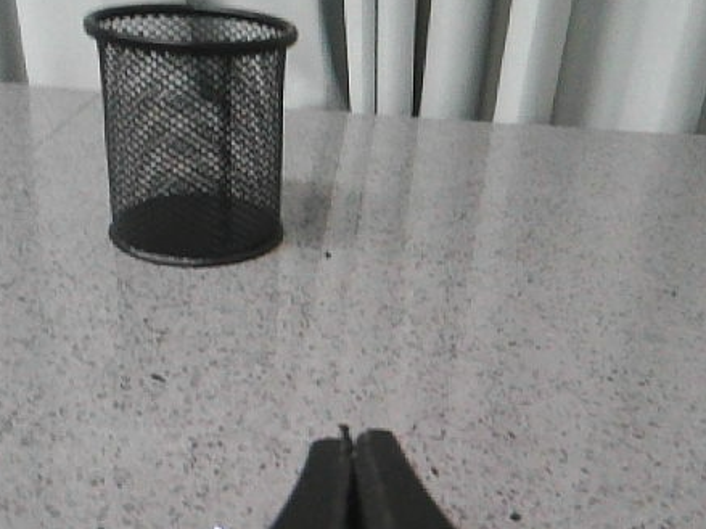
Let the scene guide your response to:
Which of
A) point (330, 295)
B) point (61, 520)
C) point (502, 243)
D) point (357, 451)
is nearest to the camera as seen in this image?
point (357, 451)

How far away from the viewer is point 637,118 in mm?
621

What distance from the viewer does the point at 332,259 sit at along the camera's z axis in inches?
14.26

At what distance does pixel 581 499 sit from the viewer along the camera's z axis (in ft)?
0.745

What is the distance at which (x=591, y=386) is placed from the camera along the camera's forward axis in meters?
0.281

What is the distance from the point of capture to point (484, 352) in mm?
297

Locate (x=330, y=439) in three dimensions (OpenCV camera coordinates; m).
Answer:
(-0.003, 0.025, 0.111)

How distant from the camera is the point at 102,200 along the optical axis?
40.7cm

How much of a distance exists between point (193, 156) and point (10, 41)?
37.1cm

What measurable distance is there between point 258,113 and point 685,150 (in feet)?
1.173

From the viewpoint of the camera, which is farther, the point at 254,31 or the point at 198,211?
the point at 254,31

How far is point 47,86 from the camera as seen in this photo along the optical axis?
0.589 metres

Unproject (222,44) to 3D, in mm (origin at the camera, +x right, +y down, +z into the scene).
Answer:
(-50, -85, 308)

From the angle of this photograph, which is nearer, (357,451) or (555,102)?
(357,451)

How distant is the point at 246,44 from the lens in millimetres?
312

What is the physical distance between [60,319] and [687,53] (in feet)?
1.615

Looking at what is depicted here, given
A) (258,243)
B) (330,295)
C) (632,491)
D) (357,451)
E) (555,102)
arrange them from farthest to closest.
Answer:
(555,102), (258,243), (330,295), (632,491), (357,451)

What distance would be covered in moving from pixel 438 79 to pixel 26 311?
388mm

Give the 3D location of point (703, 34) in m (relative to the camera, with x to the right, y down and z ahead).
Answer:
(0.256, -0.168, 0.583)

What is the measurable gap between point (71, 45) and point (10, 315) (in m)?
0.354

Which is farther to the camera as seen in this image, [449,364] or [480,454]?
[449,364]

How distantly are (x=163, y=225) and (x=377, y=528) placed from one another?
275 millimetres

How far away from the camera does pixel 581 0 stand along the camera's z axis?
0.598m
